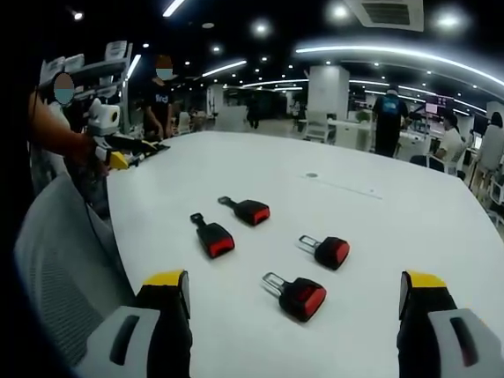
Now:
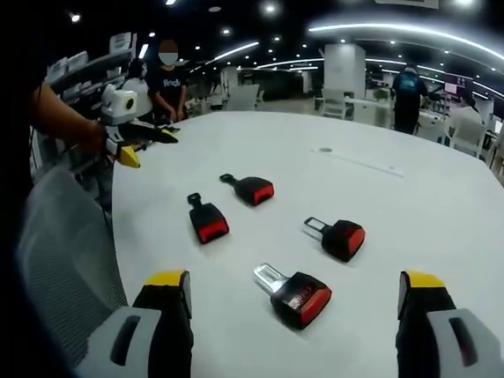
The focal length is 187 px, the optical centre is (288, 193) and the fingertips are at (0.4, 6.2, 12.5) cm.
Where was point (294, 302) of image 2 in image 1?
[298, 299]
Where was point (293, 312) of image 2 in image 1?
[298, 307]
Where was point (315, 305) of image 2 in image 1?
[315, 301]
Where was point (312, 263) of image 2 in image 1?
[307, 272]
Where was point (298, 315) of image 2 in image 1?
[302, 309]
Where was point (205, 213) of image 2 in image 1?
[212, 232]
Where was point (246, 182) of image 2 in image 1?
[244, 205]
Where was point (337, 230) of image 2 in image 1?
[327, 245]
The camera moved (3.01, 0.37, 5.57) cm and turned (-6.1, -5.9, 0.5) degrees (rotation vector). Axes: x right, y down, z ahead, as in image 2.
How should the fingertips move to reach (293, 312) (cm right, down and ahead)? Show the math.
In image 1: (298, 307)
Lens distortion: large, but it has little effect on this depth
Corrected for the turn = (298, 307) rotated by (6.1, 5.9, -0.5) degrees = (317, 282)
Parallax in y = 282 - 312 = -30 px
Pixels from centre = 282 - 193 = 89 px
Depth = (focal length * move down - pixels from centre * move ahead) / parallax = (187 * 0.37 - 89 * 5.57) / (-30) = (69.19 - 495.73) / (-30) = -426.54 / (-30) = 14.2 cm
Right of the camera: about 0.5 cm
Down from the camera: about 10.6 cm
Offset = (right, down, depth) - fingertips = (0.5, 10.6, 14.2) - (0.4, 6.2, 12.5) = (0.1, 4.4, 1.7) cm
Between the fingers? no
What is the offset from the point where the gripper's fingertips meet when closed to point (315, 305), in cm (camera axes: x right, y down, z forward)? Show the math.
In image 1: (315, 301)
Lens distortion: too large to triangulate
Depth: about 15.6 cm
Right of the camera: about 2.5 cm
Down from the camera: about 10.8 cm
Offset = (right, down, depth) - fingertips = (2.5, 10.8, 15.6) - (0.4, 6.2, 12.5) = (2.1, 4.6, 3.1) cm
Between the fingers? no
